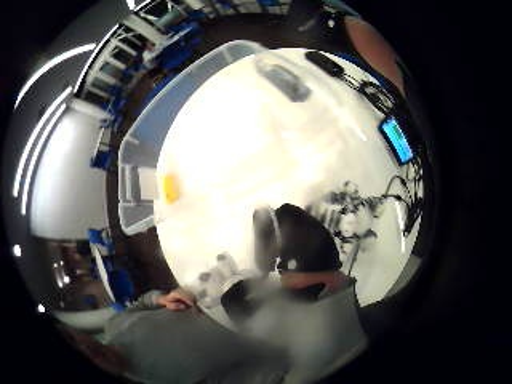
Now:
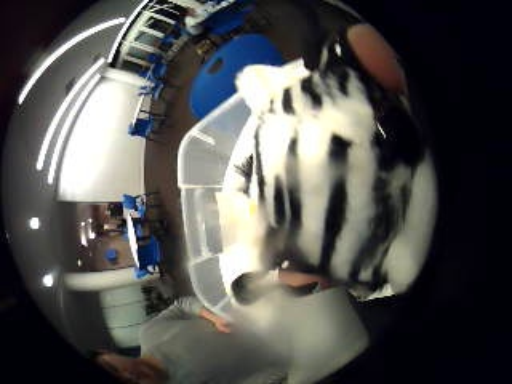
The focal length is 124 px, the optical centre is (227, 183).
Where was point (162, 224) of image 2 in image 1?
[131, 259]
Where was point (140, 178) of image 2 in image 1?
[103, 213]
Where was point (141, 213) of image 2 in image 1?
[109, 248]
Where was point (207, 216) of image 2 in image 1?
[134, 178]
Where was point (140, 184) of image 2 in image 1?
[104, 218]
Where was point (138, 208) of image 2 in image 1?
[105, 243]
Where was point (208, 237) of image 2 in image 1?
[132, 187]
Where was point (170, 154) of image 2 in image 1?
hidden
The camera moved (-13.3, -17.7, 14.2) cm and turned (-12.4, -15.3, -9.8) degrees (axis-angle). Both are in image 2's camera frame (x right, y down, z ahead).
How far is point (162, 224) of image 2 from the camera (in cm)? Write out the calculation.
Match in image 1: (131, 259)
Lens distortion: too large to triangulate
Depth ≈ 254.6 cm
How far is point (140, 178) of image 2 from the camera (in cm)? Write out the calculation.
Match in image 1: (103, 213)
Lens distortion: too large to triangulate
Depth ≈ 359.0 cm
